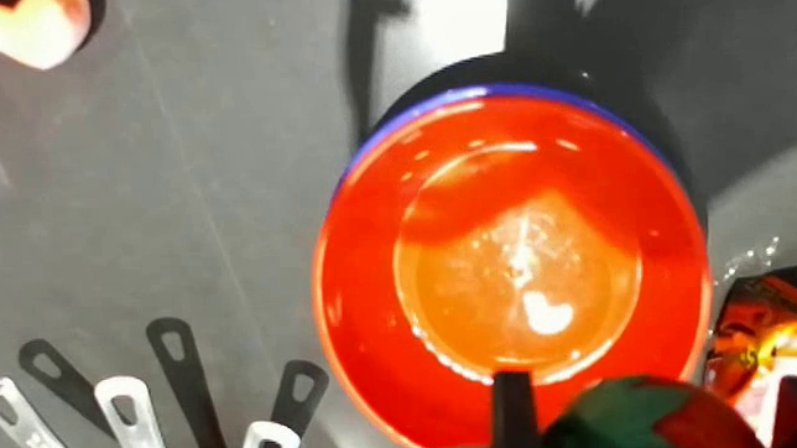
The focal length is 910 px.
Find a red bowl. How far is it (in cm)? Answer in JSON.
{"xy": [511, 248], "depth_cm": 36.1}
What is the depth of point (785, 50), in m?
0.330
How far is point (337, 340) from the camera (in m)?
0.337
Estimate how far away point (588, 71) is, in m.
0.341
